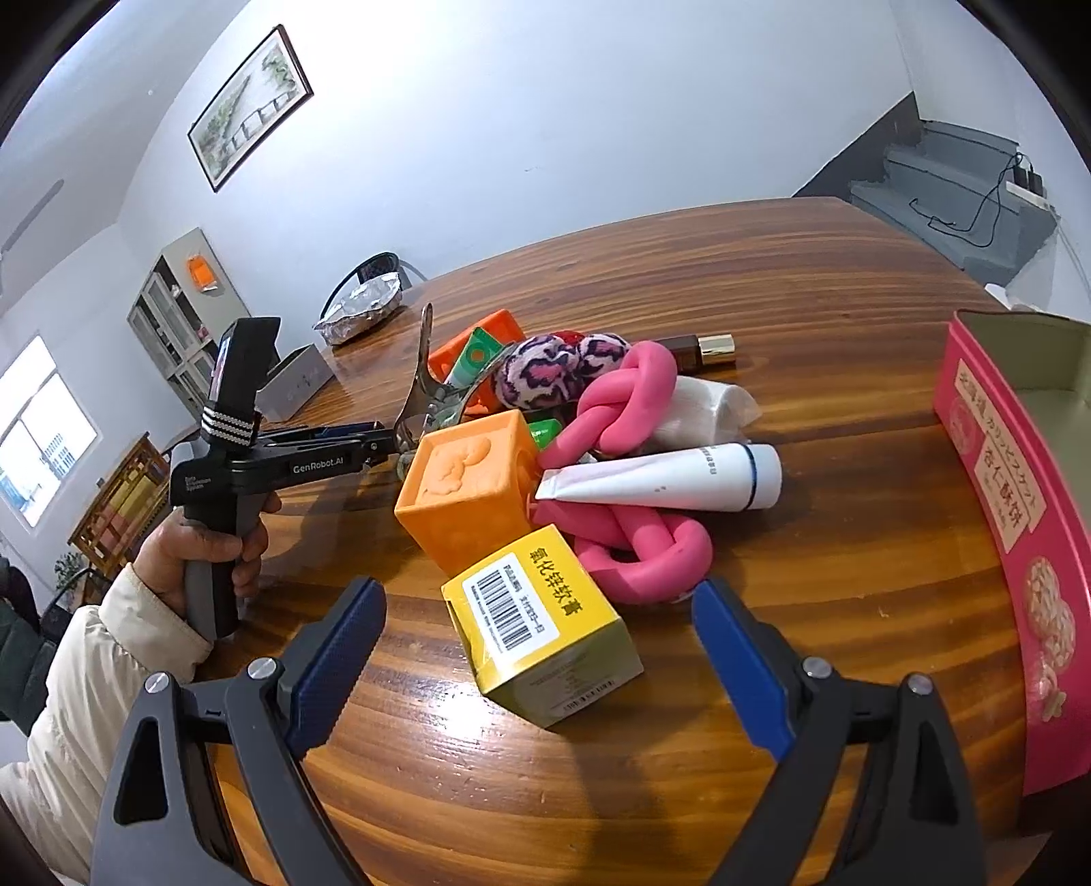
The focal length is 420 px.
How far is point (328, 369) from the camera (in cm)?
54.5
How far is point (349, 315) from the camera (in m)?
0.614
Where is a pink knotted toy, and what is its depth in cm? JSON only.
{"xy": [619, 410], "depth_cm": 18.3}
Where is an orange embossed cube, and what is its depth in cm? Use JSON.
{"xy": [475, 475], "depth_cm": 16.5}
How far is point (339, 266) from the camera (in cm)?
206.4
